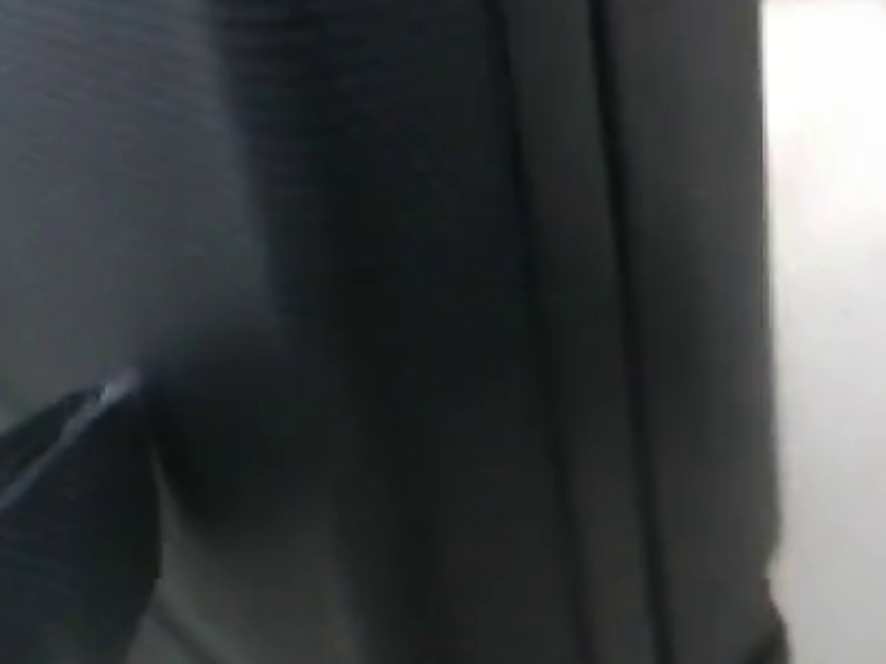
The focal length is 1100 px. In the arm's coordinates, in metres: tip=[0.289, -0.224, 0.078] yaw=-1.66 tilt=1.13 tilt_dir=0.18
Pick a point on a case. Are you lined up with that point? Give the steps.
Case: at (315, 167)
Going straight down, the gripper lands at: (592, 500)
Gap right in the picture ≈ 0.004 m
Gap up in the picture ≈ 0.004 m
Picture right, in the arm's axes = (cos(yaw), sin(yaw)) = (cos(-1.66), sin(-1.66)) = (-0.089, -0.996)
Picture up, in the arm's axes = (-sin(yaw), cos(yaw)) = (0.996, -0.089)
Move = gap right · picture right + gap up · picture up = 0.004 · (-0.089, -0.996) + 0.004 · (0.996, -0.089) = (0.004, -0.004) m
Goal = tip + move = (0.289, -0.224) + (0.004, -0.004) = (0.293, -0.228) m
Distance to move = √(0.004² + (-0.004)²) = 0.006 m
Lined up (within 0.02 m)? 0.006 < 0.02, so yes
